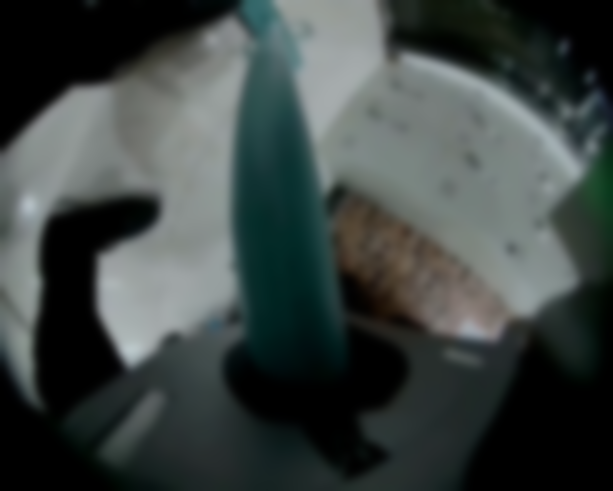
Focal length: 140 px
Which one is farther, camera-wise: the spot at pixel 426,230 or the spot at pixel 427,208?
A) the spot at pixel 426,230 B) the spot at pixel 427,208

A) the spot at pixel 426,230

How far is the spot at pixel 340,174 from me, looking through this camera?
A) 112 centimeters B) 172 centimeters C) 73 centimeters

C) 73 centimeters

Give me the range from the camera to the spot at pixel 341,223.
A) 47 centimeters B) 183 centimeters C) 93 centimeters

C) 93 centimeters

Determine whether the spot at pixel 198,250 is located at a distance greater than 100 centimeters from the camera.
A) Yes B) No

B) No

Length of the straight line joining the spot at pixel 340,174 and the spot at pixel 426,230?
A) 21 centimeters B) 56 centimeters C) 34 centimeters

B) 56 centimeters

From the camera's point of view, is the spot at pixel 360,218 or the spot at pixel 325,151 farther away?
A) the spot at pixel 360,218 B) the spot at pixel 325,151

A) the spot at pixel 360,218

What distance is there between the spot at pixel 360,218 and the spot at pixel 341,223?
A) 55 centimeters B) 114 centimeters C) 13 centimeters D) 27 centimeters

C) 13 centimeters

